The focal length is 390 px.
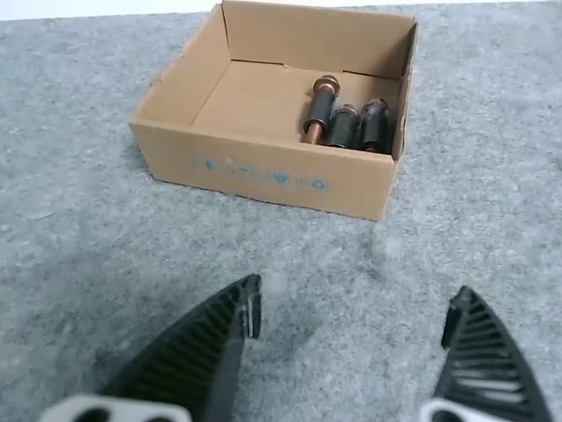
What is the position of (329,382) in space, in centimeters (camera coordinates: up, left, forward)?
(-7.9, -1.8, 18.4)

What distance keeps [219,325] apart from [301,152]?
0.418ft

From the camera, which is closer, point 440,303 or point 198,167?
point 440,303

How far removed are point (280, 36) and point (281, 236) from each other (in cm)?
18.0

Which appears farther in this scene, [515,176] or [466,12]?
[466,12]

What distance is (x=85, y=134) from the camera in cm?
30.2

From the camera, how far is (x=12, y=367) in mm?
193

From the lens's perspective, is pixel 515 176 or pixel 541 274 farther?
pixel 515 176

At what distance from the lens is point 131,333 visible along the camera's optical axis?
0.20 metres

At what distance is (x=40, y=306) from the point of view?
0.21m

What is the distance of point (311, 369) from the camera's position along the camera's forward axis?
0.615 feet

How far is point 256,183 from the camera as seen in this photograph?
241 millimetres

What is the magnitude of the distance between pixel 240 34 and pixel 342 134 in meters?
0.14

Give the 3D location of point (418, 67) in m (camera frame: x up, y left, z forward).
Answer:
(0.124, -0.109, 0.342)

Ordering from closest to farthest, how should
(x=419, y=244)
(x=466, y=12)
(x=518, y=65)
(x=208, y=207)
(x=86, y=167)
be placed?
(x=419, y=244)
(x=208, y=207)
(x=86, y=167)
(x=518, y=65)
(x=466, y=12)

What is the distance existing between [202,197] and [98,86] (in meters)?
0.17

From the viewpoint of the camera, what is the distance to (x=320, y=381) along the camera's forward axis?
0.18 m

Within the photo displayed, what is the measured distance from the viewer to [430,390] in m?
0.18

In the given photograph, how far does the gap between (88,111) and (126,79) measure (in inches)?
1.87

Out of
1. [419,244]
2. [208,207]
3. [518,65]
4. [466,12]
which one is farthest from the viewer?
[466,12]

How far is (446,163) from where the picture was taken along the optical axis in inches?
10.58

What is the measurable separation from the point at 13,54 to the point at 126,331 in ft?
1.09

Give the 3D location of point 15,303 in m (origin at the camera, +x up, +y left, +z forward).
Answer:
(-0.050, 0.149, 0.214)
